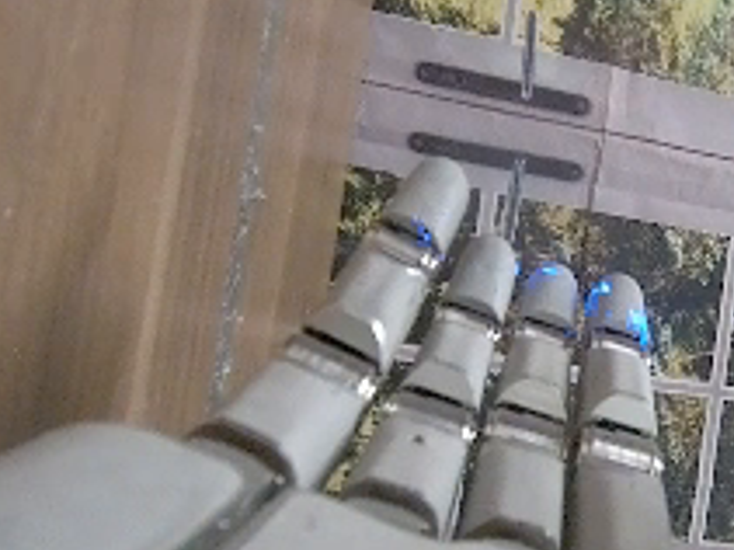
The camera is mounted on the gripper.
**Question:** How far away from the viewer does point column 116, row 33 sit?
**Answer:** 19.8 cm

**Question:** is point column 57, row 217 more distant from the lens than point column 600, row 106
**Answer:** no

**Question:** Tell me the distance between the camera and point column 429, row 144.
**Answer:** 57.9 cm

**Question:** Of the two, point column 151, row 193 and point column 707, row 78, which is closest to the camera?
**Answer:** point column 151, row 193

**Question:** So how far away from us is point column 113, row 342 in this picture?
**Answer:** 22.1 cm

